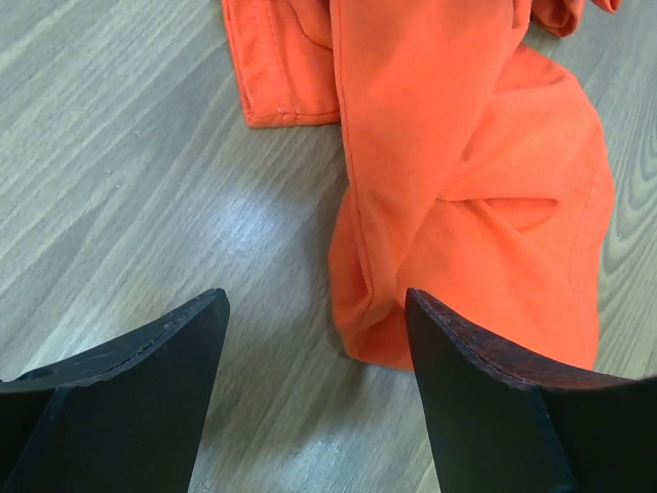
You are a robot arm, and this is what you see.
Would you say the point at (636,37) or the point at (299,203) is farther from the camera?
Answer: The point at (636,37)
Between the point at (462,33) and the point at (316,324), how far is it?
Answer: 123 millimetres
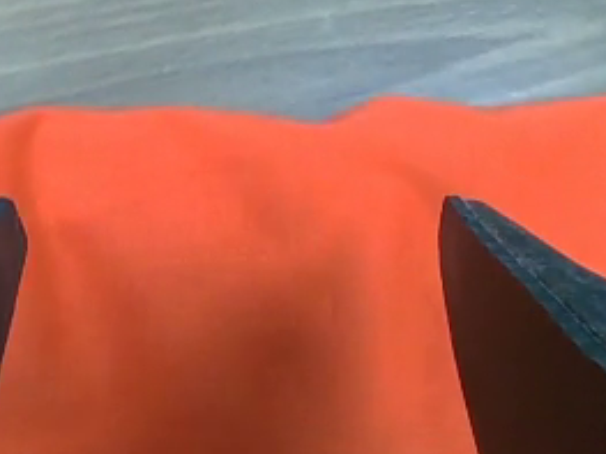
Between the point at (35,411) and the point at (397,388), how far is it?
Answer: 75 millimetres
